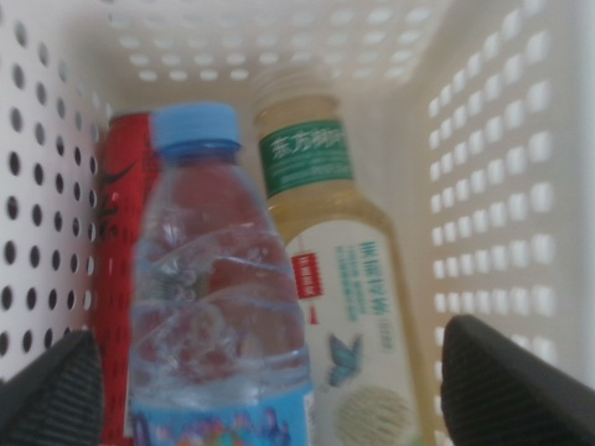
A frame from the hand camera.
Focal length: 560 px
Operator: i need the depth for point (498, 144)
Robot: Roughly 8.6 in.
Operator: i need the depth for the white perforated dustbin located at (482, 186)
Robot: Roughly 9.1 in.
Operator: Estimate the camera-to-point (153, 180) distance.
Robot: Roughly 9.7 in.
